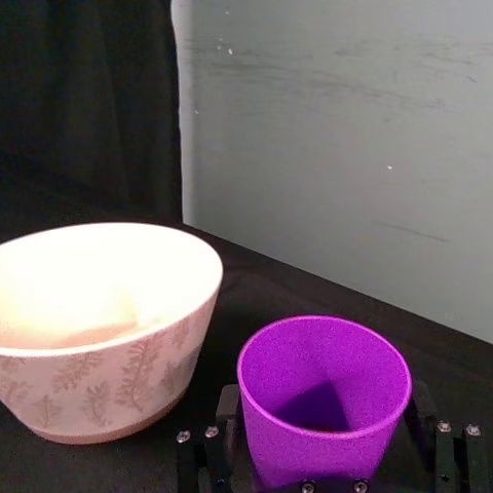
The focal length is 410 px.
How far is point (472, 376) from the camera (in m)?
0.283
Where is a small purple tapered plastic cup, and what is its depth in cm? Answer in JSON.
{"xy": [325, 384], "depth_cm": 16.1}
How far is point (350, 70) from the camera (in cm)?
60.7
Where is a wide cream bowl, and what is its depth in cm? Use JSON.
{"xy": [89, 313], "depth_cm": 26.9}
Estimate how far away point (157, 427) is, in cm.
22.1
